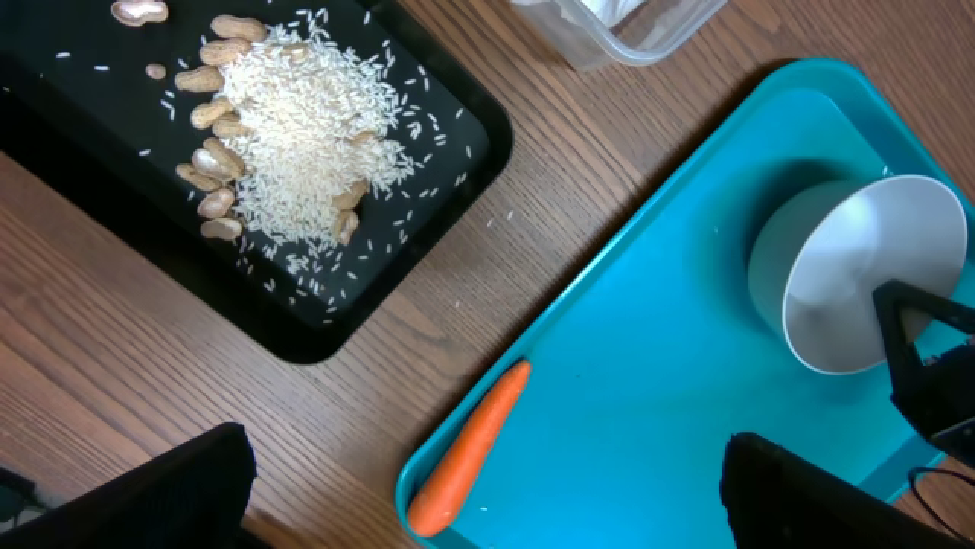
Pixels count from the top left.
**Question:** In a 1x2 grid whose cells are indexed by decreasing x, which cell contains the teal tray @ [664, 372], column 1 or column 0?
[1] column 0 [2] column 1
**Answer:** 1

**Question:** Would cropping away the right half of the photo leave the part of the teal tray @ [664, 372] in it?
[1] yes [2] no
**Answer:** 2

